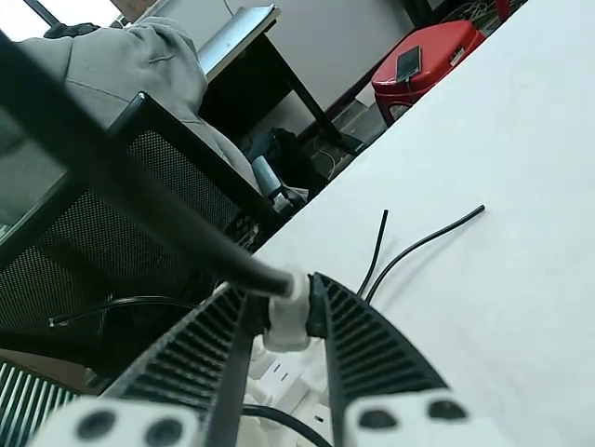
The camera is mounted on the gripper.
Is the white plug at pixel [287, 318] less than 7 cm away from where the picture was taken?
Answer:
No.
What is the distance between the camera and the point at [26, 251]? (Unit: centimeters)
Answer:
62.8 cm.
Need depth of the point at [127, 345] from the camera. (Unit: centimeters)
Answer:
85.5 cm.
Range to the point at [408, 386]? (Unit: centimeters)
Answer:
8.6 cm.
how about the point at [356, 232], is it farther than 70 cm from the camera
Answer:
No.
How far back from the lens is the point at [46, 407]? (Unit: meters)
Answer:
1.050 m.
